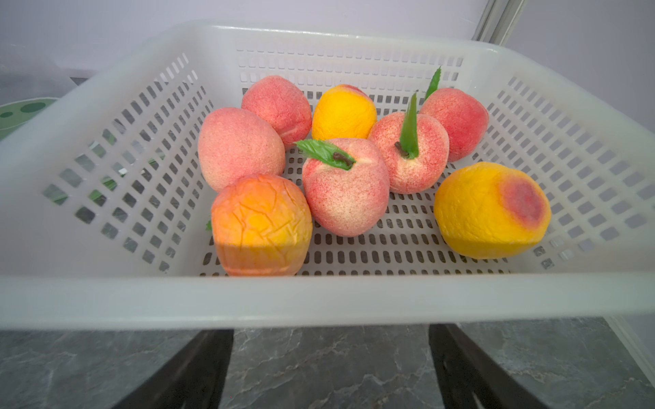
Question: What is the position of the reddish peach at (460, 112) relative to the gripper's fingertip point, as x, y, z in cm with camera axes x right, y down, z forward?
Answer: [12.6, -12.8, 12.6]

